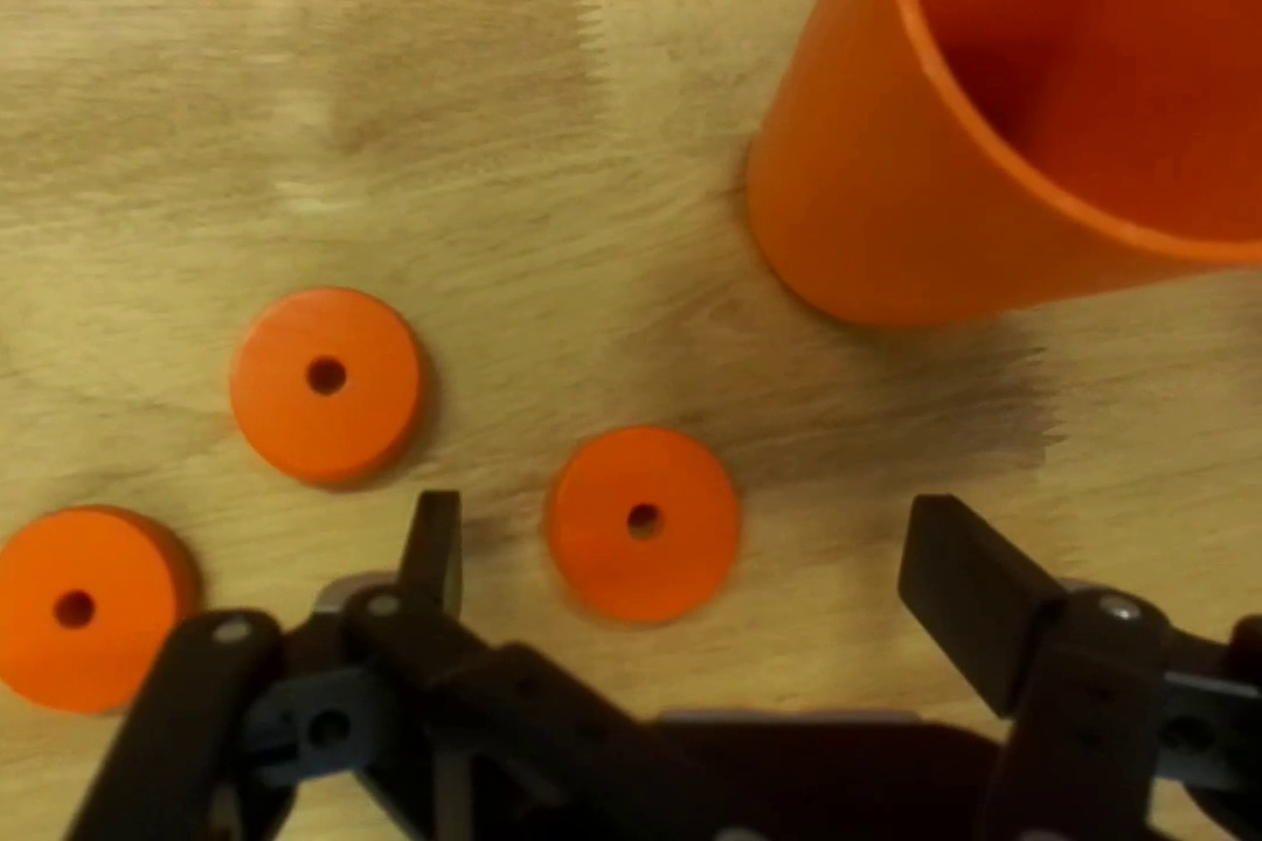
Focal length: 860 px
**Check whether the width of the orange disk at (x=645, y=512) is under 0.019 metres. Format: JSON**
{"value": false}

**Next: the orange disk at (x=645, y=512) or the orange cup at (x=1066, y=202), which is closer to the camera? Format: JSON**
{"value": "orange cup"}

